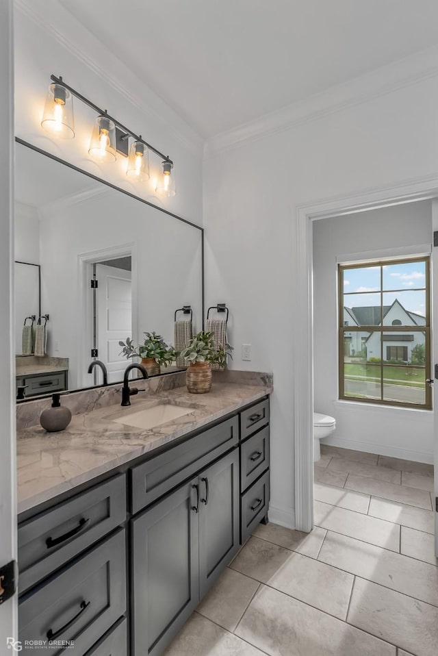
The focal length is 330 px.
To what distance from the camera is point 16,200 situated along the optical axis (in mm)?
1463

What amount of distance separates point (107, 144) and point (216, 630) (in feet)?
7.82

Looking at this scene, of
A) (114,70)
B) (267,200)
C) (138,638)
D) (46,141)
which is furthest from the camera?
(267,200)

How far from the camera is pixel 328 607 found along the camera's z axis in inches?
60.6

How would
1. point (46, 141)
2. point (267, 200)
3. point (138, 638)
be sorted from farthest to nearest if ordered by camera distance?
point (267, 200)
point (46, 141)
point (138, 638)

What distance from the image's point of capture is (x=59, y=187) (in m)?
1.56

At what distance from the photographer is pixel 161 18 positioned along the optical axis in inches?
60.7

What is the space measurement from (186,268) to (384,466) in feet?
8.40

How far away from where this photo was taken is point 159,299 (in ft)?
7.23

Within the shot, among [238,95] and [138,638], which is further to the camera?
[238,95]

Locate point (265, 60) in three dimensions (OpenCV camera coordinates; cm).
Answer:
(26, -146, 178)

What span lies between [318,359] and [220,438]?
2314 millimetres

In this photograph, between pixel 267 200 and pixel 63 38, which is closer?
pixel 63 38

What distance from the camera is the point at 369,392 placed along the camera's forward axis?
3.49 meters

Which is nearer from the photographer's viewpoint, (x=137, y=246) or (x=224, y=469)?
(x=224, y=469)

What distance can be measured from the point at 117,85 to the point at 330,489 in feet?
10.3

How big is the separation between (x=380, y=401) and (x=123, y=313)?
2808 millimetres

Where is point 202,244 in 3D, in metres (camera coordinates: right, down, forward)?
(-0.13, -0.65, 2.53)

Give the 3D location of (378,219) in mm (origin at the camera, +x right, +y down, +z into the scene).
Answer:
(1596, -1088, 3264)

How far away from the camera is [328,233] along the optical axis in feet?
11.6

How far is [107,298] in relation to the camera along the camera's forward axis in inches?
73.3

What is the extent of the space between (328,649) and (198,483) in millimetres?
841

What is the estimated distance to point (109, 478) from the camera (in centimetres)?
106
